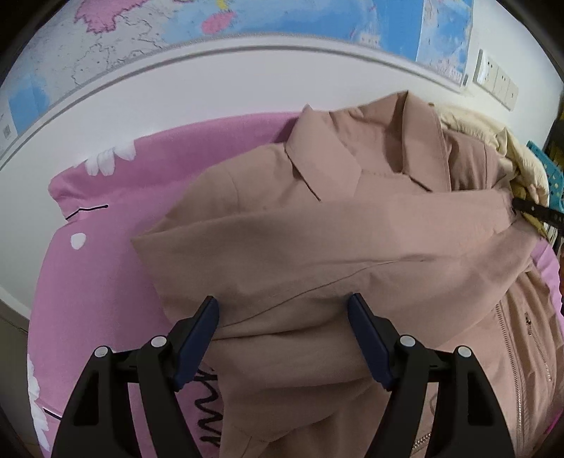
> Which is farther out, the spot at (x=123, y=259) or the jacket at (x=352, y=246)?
spot at (x=123, y=259)
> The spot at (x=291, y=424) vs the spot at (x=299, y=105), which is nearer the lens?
spot at (x=291, y=424)
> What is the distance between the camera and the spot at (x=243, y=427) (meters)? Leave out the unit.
0.085
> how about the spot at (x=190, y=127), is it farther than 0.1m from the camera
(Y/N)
Y
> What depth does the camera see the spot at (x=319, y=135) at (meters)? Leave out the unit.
0.204
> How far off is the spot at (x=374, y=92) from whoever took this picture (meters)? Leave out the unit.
0.238
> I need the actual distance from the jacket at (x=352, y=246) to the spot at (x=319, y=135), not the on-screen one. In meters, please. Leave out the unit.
0.137
